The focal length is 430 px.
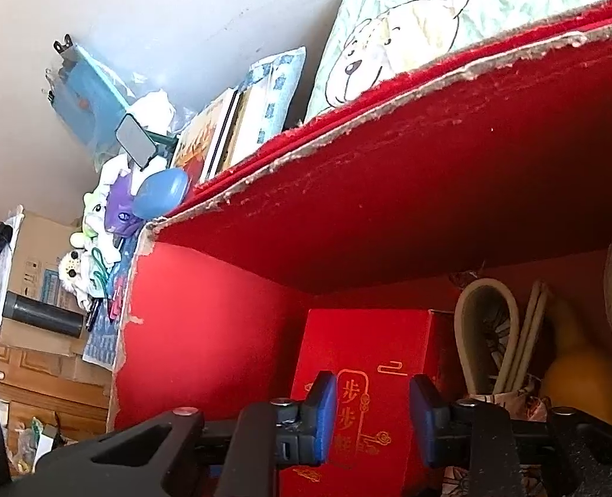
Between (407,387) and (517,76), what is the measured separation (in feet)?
0.391

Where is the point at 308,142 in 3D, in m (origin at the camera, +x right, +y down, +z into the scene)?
(0.000, -0.032, 0.129)

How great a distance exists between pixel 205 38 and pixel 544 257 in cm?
54.7

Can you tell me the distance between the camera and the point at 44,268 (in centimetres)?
92.0

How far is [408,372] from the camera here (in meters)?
0.161

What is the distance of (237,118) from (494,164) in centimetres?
40.5

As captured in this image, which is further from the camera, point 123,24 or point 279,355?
point 123,24

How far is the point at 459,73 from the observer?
3.62 inches

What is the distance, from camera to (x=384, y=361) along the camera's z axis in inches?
6.74

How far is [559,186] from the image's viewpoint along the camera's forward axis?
0.122m

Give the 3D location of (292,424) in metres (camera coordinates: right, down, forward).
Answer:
(-0.004, 0.039, 0.093)

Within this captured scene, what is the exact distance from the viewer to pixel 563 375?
0.121 meters

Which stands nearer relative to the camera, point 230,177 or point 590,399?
point 590,399

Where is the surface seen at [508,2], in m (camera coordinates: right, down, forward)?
(0.136, -0.180, 0.252)

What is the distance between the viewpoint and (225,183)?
0.163m

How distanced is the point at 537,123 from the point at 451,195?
46 mm

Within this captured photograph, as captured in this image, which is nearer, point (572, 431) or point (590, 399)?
point (572, 431)

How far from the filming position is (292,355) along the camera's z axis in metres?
0.258

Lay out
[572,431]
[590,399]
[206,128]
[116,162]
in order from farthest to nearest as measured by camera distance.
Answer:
[116,162], [206,128], [590,399], [572,431]

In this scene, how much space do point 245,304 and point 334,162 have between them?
0.415ft

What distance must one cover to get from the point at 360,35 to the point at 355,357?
307 mm

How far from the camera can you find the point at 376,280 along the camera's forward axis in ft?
0.757

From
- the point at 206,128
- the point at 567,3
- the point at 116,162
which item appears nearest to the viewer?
the point at 567,3
